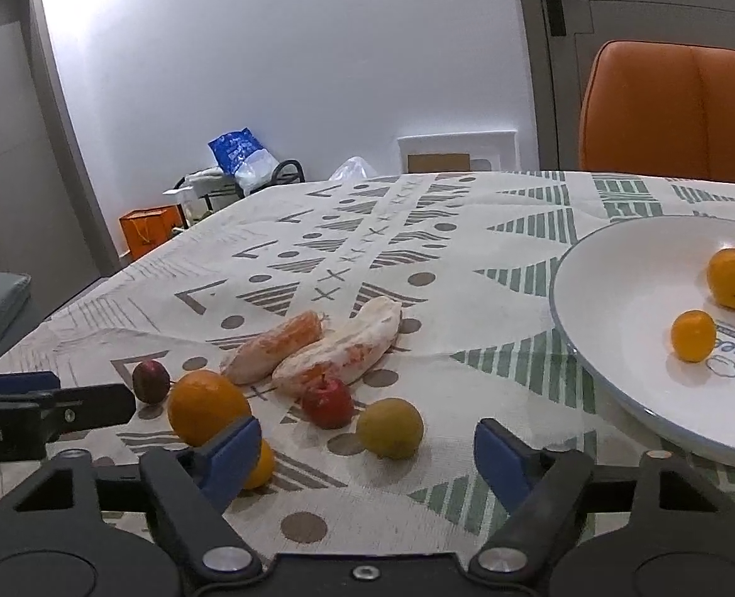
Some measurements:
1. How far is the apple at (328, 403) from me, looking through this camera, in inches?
approximately 8.3 inches
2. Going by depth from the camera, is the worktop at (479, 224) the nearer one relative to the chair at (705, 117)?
yep
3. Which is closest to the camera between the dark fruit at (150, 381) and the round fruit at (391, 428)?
the round fruit
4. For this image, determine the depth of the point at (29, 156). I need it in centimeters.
approximately 207.7 centimeters
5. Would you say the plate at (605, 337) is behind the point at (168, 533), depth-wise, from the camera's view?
yep
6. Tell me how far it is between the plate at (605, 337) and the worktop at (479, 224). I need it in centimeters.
approximately 19.5 centimeters
